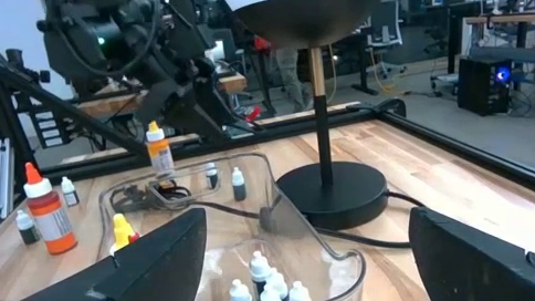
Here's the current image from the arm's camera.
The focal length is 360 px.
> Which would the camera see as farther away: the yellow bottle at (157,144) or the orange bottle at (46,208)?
the yellow bottle
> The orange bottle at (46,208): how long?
12.0 centimeters
